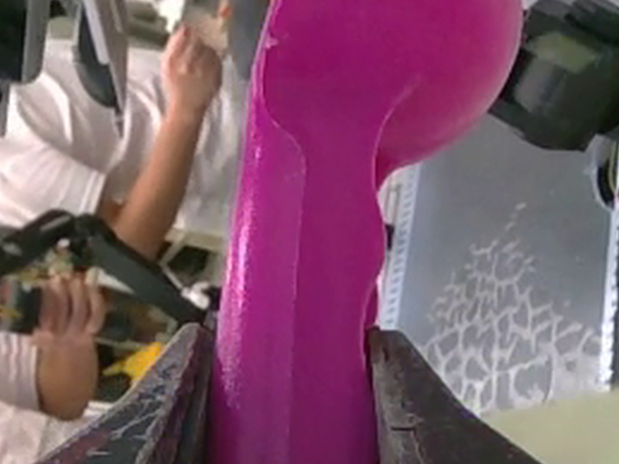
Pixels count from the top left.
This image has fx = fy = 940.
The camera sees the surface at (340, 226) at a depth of 13.7cm.
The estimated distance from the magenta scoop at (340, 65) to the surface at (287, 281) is 4.0cm.
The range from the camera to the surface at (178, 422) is 10.5cm.
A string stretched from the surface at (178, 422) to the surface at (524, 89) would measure 46.5cm.
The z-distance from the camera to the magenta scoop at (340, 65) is 15.1cm.
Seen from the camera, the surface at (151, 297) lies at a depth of 128.8cm.
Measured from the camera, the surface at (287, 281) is 13.1cm away.
